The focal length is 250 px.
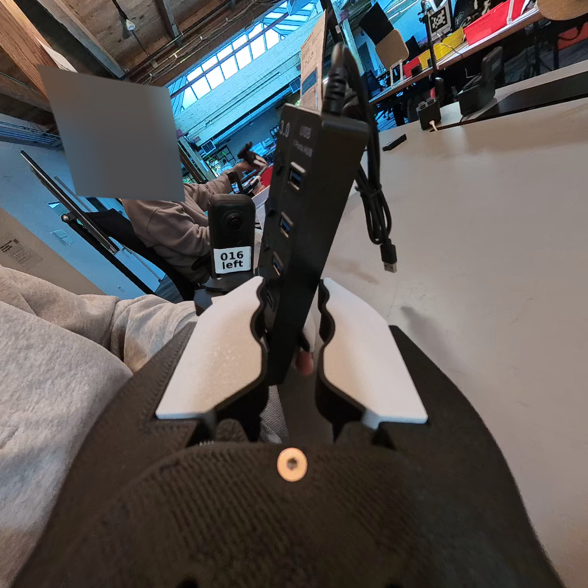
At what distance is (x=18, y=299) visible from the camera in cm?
26.5

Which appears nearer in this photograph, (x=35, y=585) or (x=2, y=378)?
(x=35, y=585)

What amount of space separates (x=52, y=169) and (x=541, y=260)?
19.749ft

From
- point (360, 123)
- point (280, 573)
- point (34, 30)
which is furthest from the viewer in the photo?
point (34, 30)

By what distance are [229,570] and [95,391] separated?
26.8 centimetres

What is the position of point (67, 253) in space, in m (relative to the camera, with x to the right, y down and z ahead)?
(-3.125, -0.556, 3.405)

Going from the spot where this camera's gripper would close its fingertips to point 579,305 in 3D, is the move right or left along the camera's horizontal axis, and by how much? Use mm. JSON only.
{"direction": "right", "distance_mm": 192}

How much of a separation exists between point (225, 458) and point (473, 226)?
1.099ft

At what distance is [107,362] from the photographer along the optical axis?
26.5cm

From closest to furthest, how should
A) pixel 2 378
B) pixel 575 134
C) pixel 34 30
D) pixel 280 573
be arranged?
pixel 280 573 → pixel 2 378 → pixel 575 134 → pixel 34 30

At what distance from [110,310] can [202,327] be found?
0.365m

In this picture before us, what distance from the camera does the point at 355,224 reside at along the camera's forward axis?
45.2cm

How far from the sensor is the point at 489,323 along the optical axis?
189 mm

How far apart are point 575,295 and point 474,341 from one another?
7.1 centimetres

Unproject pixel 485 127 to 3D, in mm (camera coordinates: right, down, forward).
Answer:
(365, -317, 471)

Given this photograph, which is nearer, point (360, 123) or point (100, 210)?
point (360, 123)

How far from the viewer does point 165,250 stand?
1.059m

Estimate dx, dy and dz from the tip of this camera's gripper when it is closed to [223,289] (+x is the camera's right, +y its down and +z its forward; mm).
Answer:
(-65, 3, 82)

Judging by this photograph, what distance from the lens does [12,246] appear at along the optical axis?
3030mm

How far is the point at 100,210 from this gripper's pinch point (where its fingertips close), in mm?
5825

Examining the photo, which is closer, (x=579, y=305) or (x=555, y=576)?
(x=555, y=576)

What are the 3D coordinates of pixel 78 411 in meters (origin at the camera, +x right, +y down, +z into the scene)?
(-0.184, 0.100, 0.211)

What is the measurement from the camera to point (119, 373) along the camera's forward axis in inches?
10.91

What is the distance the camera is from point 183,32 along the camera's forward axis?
176.24 inches

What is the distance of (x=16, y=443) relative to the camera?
0.556 ft

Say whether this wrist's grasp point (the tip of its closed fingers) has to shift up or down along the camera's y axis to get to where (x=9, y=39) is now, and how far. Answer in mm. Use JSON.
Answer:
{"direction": "up", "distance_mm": 1290}

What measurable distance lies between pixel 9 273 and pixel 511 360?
1.648 feet
